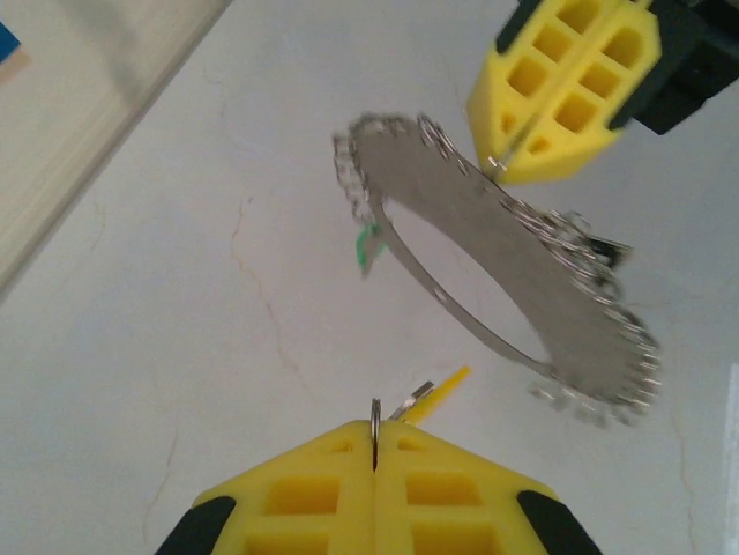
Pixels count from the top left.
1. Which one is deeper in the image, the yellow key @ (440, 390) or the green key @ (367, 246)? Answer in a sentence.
Checking the green key @ (367, 246) against the yellow key @ (440, 390), the farther from the camera turns out to be the green key.
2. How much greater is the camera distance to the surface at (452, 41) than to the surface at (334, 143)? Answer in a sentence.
With the surface at (334, 143) set to zero depth, the surface at (452, 41) sits at 6.9cm.
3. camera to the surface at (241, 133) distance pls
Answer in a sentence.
The camera is separated from the surface at (241, 133) by 52.1cm.
